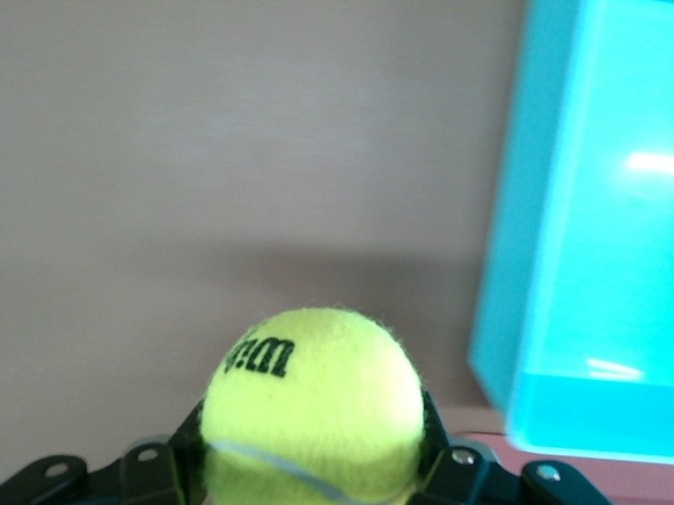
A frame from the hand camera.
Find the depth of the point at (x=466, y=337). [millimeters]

Roughly 354 millimeters

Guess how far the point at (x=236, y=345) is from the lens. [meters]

Roughly 0.129 meters

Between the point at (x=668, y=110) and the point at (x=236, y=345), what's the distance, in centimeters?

Roughly 37.5 centimeters

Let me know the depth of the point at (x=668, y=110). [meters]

Roughly 0.332 meters

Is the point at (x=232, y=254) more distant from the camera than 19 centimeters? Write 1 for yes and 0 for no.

1

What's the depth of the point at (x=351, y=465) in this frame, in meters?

Roughly 0.105 meters

